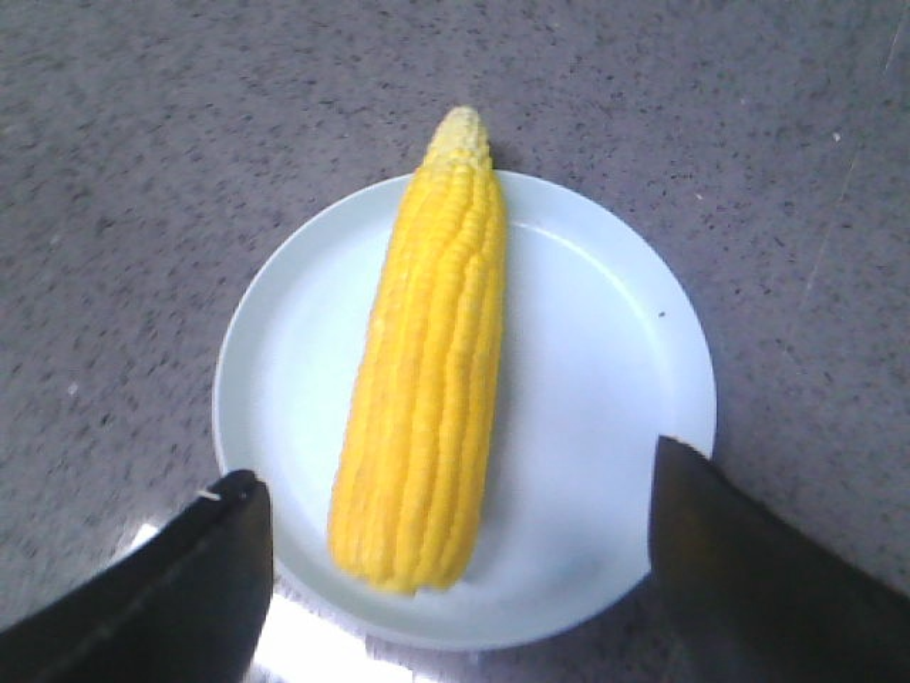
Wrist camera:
Say the plate at 605,349 is blown leftward. Does it drift toward the middle or the edge of the image?
A. the edge
B. the middle
Answer: B
Would the plate at 605,349 have to move rightward in the picture to reach its centre?
A. yes
B. no
Answer: B
